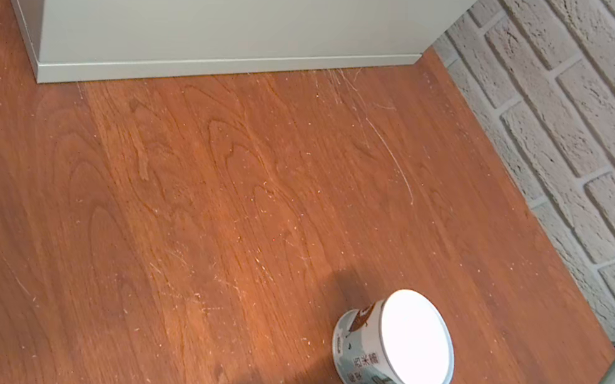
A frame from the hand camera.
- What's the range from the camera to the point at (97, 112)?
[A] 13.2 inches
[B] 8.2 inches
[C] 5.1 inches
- [A] 13.2 inches
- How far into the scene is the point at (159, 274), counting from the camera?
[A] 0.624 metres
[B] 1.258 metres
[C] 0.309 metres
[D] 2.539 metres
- [C] 0.309 metres
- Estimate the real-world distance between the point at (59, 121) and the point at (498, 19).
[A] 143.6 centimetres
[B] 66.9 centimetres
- [B] 66.9 centimetres
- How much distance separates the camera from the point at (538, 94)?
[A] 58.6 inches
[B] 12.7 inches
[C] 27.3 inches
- [C] 27.3 inches
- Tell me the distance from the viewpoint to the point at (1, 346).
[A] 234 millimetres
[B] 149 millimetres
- [A] 234 millimetres
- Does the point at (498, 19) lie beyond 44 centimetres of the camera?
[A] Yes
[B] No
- [A] Yes
